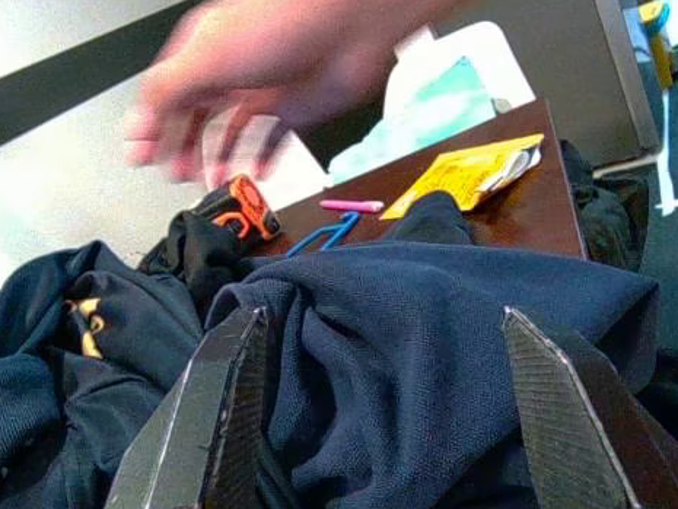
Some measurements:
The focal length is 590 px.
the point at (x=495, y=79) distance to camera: 38.5 inches
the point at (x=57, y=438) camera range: 11.5 inches
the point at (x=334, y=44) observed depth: 9.2 inches
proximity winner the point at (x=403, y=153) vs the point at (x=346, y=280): The point at (x=346, y=280)
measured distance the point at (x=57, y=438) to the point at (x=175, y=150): 6.0 inches
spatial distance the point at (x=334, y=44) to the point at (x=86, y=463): 8.3 inches
